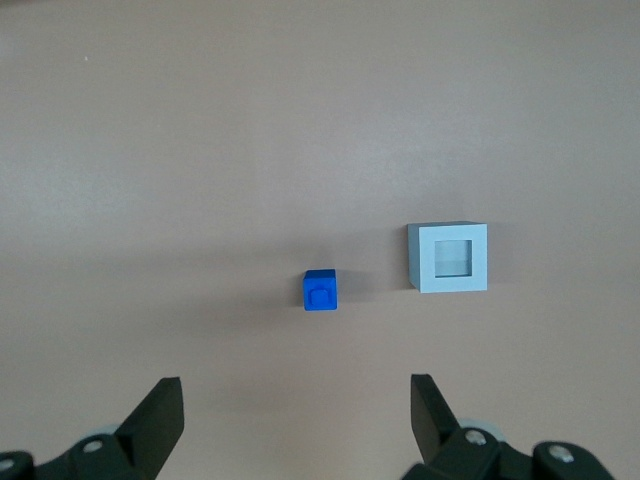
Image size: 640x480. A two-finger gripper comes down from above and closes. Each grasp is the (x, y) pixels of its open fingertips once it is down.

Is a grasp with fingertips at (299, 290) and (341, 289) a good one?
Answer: Yes

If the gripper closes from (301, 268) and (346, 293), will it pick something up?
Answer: Yes

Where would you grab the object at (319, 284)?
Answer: [[298, 290], [343, 289]]

